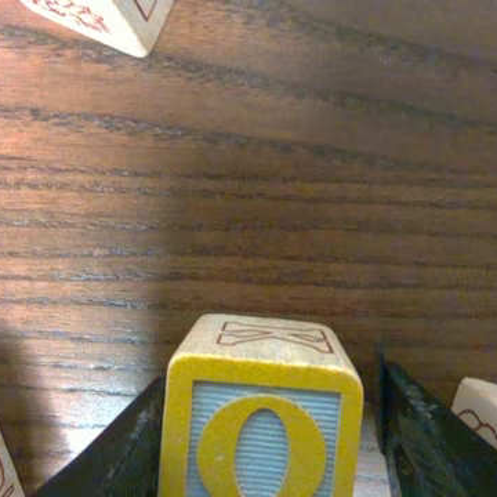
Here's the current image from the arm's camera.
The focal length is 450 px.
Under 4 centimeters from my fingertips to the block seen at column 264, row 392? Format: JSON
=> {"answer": true}
